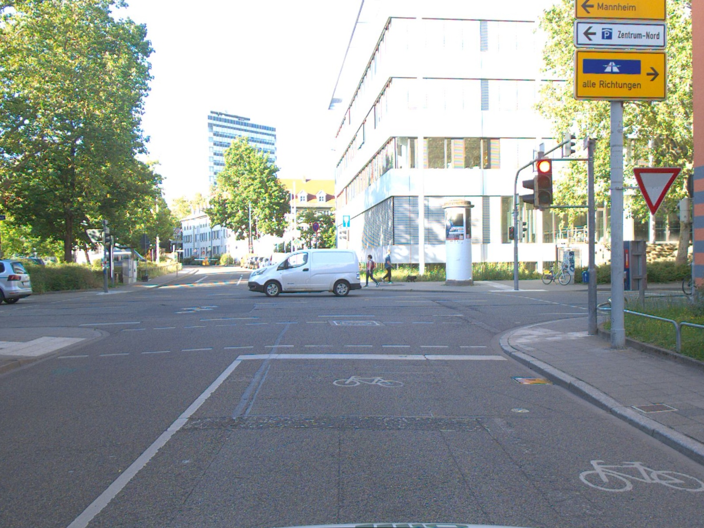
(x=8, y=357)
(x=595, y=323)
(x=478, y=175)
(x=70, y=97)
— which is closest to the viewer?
(x=8, y=357)

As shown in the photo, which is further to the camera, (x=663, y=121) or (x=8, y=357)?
(x=663, y=121)

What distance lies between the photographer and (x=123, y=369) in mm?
10667

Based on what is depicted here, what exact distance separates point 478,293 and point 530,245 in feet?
67.0

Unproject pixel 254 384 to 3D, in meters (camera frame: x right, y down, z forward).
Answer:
(-1.22, 1.43, 8.90)

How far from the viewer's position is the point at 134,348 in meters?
13.2

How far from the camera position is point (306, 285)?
28.2 meters

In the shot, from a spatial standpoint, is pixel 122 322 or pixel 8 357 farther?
pixel 122 322

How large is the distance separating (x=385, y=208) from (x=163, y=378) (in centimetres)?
4154

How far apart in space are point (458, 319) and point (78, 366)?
9372 mm

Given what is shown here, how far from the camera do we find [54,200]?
159 ft

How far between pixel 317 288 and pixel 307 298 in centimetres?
266

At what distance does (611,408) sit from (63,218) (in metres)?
43.0

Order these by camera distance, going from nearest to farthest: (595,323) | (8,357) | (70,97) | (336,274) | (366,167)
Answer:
(8,357)
(595,323)
(336,274)
(70,97)
(366,167)

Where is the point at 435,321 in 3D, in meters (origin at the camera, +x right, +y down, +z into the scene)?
(2.00, 1.30, 16.94)

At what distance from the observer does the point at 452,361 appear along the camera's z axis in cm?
1104

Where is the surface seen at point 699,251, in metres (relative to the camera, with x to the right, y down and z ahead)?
(8.42, -0.28, 16.95)

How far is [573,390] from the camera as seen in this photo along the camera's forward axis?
872 centimetres

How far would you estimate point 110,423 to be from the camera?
7031 mm

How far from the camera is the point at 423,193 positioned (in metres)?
43.1

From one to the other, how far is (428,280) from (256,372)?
100ft

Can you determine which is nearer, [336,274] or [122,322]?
[122,322]

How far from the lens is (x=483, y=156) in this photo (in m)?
49.6
